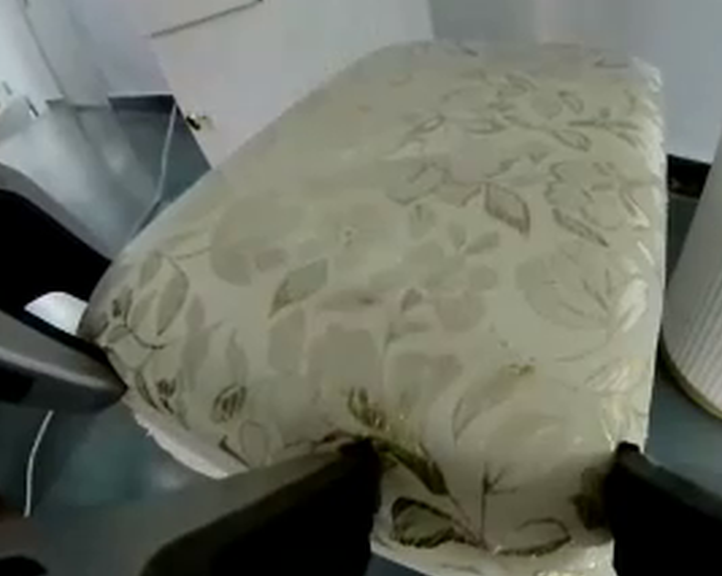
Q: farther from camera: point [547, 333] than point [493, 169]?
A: nope
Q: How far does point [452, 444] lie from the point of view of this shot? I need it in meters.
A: about 0.098 m
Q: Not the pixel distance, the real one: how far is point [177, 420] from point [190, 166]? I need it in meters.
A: about 1.310 m
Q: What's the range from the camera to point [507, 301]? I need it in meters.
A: about 0.108 m
